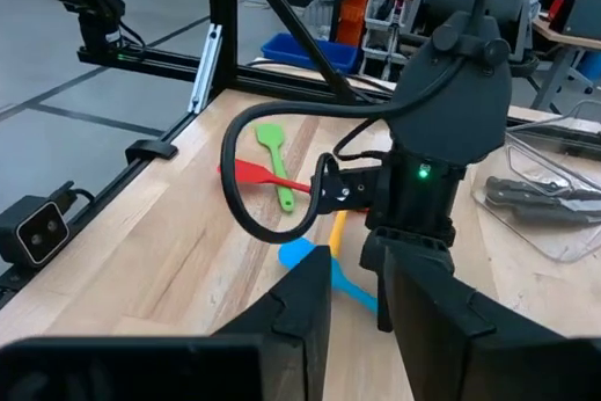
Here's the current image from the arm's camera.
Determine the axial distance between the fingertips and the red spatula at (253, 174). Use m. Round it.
0.33

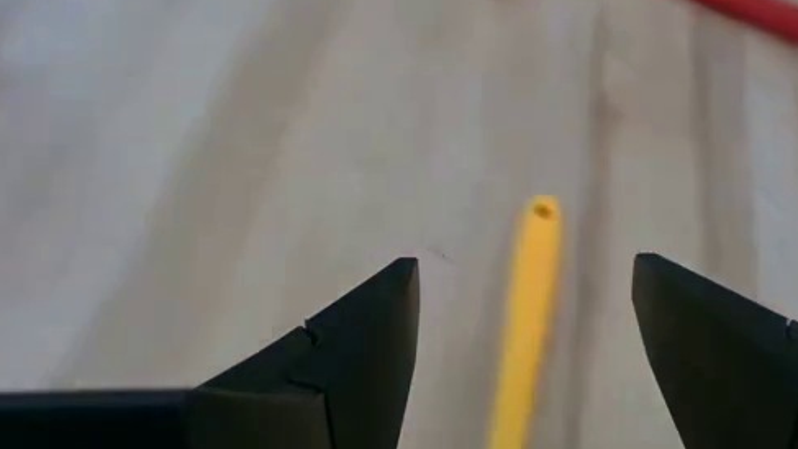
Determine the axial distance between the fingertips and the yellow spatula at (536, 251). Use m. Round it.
0.09

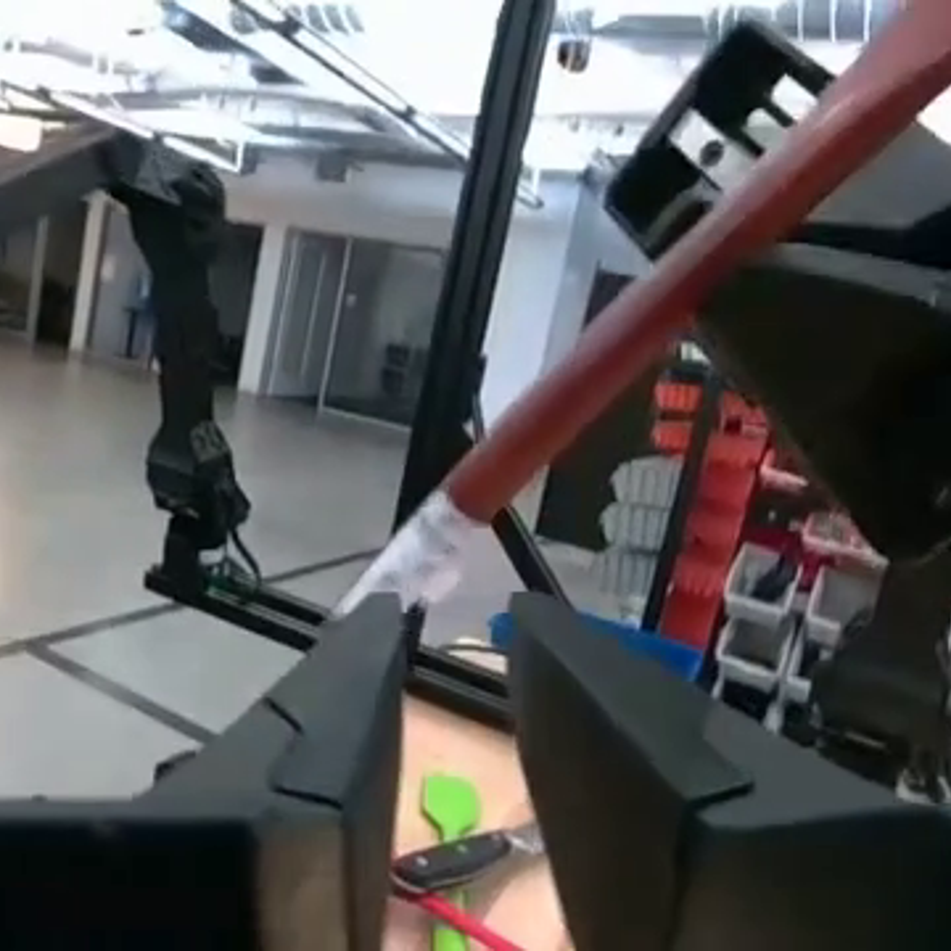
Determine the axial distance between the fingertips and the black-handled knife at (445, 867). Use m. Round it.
0.25

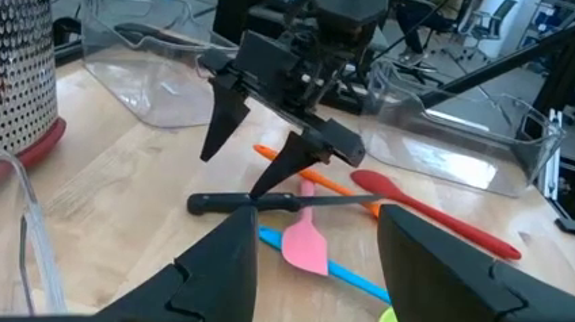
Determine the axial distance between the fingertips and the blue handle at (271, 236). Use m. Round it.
0.23

